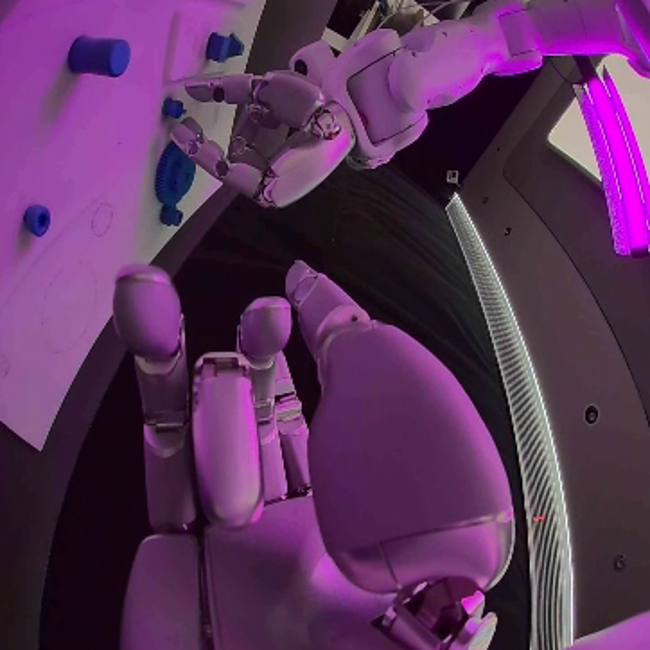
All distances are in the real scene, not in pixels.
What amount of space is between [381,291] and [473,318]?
3.546 ft

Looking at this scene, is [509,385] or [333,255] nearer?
[333,255]

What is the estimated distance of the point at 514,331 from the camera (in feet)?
5.335

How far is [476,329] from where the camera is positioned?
1.754m

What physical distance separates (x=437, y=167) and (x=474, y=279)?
1321mm

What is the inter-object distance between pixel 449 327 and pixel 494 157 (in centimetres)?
214.2

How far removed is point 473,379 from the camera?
4.472 ft

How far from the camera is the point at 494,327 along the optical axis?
6.037 ft

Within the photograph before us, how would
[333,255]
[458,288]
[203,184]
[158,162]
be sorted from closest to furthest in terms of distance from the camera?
1. [158,162]
2. [203,184]
3. [333,255]
4. [458,288]

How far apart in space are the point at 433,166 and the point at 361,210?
6.083 ft

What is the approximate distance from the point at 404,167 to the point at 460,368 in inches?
90.16

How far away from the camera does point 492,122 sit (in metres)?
2.214

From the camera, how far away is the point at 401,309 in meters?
1.292

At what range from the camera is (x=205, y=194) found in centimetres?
33.2

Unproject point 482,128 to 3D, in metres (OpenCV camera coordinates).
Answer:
(1.928, -2.012, 2.287)

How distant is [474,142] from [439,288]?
207.4cm

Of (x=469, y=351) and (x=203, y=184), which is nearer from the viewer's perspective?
(x=203, y=184)

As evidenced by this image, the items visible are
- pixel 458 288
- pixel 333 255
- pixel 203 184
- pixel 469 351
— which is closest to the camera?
pixel 203 184

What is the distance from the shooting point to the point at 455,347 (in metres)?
1.424

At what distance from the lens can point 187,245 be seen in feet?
1.183

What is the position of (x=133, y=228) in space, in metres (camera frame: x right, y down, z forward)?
(-0.191, -0.081, 0.192)

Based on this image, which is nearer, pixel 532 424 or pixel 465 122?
pixel 532 424

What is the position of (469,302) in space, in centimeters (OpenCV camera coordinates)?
(127.8, -18.0, 191.7)
